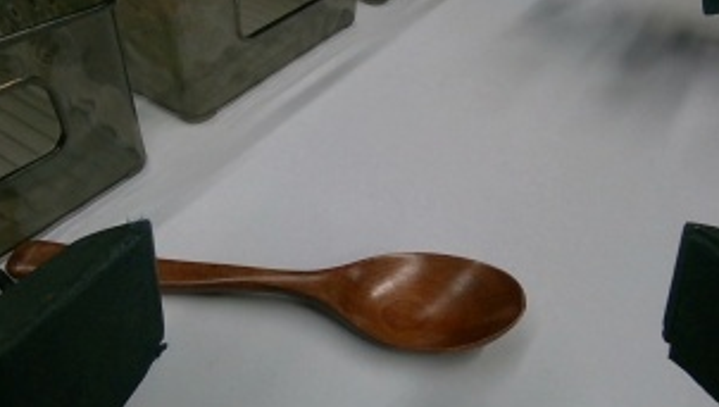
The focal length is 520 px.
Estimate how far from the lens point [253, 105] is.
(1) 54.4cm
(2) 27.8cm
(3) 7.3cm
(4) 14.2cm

2

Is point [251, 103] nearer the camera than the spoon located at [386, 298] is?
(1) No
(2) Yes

1

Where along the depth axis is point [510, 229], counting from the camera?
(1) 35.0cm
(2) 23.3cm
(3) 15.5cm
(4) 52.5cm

2

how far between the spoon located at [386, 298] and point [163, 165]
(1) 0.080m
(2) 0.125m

2

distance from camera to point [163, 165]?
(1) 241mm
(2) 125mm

1

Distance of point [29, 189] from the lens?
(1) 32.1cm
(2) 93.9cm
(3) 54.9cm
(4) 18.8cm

4

